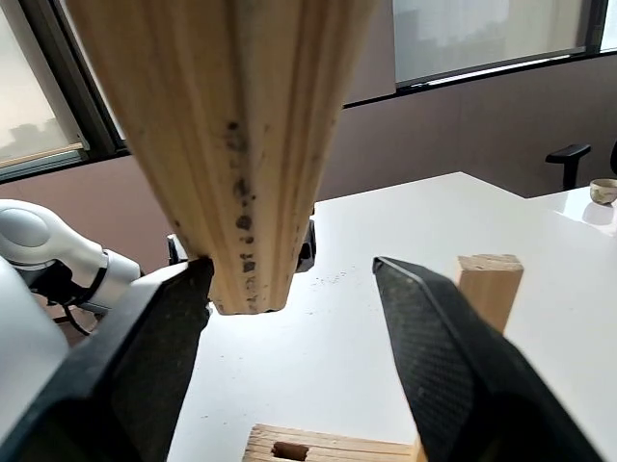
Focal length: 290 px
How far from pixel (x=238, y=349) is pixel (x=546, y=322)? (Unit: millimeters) ~444 mm.
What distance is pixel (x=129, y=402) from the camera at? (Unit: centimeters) ~5.8 cm.
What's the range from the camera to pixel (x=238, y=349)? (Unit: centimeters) ~46.6 cm.
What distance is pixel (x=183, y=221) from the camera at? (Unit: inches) ~3.7 in.
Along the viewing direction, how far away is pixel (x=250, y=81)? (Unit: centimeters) ~6.0 cm.
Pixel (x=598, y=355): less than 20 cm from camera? No.
